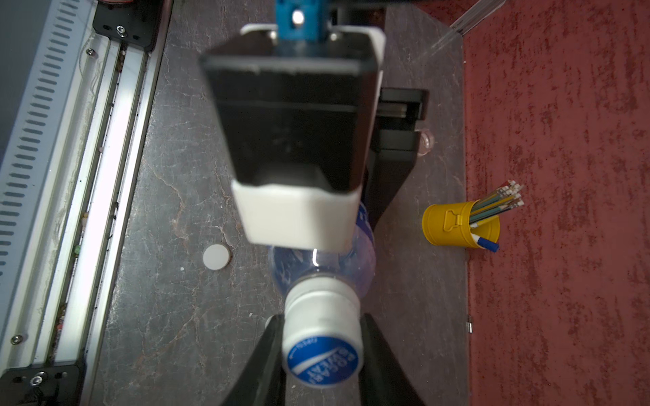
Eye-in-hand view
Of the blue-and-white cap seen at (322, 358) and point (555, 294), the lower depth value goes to the blue-and-white cap seen at (322, 358).
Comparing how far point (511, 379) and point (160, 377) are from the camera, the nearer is point (160, 377).
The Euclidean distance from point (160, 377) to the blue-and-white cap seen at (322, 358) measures 15.0 inches.
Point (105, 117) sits 12.9 inches from the camera.
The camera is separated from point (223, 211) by 14.7 inches.
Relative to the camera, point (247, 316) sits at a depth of 14.6 inches.
